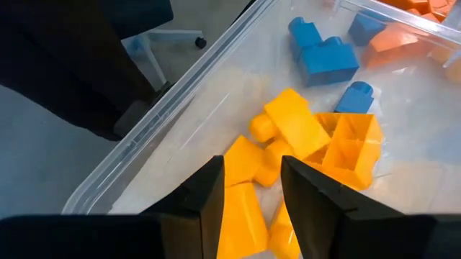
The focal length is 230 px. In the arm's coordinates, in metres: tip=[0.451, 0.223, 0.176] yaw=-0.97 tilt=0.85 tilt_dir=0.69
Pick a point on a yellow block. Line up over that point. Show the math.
Yellow block: at (243, 154)
Going straight down, the gripper lands at: (254, 212)
Error right in the picture: about -0.010 m
Error up in the picture: about 0.061 m
Picture right, in the arm's axes = (cos(yaw), sin(yaw)) = (cos(-0.97), sin(-0.97)) = (0.565, -0.825)
Picture up, in the arm's axes = (-sin(yaw), cos(yaw)) = (0.825, 0.565)
Move = error right * picture right + error up * picture up = -0.010 * (0.565, -0.825) + 0.061 * (0.825, 0.565) = (0.045, 0.043) m
Target = tip + move = (0.451, 0.223) + (0.045, 0.043) = (0.496, 0.266) m
Length of the move = sqrt(0.045^2 + 0.043^2) = 0.062 m
Already lined up (within 0.02 m)? 0.062 >= 0.02, so no
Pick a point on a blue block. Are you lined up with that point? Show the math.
Blue block: at (356, 101)
Going straight down, the gripper lands at: (254, 212)
Error right in the picture: about 0.124 m
Error up in the picture: about 0.123 m
Picture right, in the arm's axes = (cos(yaw), sin(yaw)) = (cos(-0.97), sin(-0.97)) = (0.565, -0.825)
Picture up, in the arm's axes = (-sin(yaw), cos(yaw)) = (0.825, 0.565)
Move = error right * picture right + error up * picture up = 0.124 * (0.565, -0.825) + 0.123 * (0.825, 0.565) = (0.172, -0.033) m
Target = tip + move = (0.451, 0.223) + (0.172, -0.033) = (0.623, 0.190) m
Length of the move = sqrt(0.172^2 + (-0.033)^2) = 0.175 m
Lined up (within 0.02 m)? 0.175 >= 0.02, so no
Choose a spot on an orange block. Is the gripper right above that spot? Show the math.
Orange block: at (344, 160)
Going straight down, the gripper lands at: (254, 212)
Error right in the picture: about 0.083 m
Error up in the picture: about 0.040 m
Picture right, in the arm's axes = (cos(yaw), sin(yaw)) = (cos(-0.97), sin(-0.97)) = (0.565, -0.825)
Picture up, in the arm's axes = (-sin(yaw), cos(yaw)) = (0.825, 0.565)
Move = error right * picture right + error up * picture up = 0.083 * (0.565, -0.825) + 0.040 * (0.825, 0.565) = (0.080, -0.046) m
Target = tip + move = (0.451, 0.223) + (0.080, -0.046) = (0.531, 0.177) m
Length of the move = sqrt(0.080^2 + (-0.046)^2) = 0.092 m
Lined up (within 0.02 m)? 0.092 >= 0.02, so no
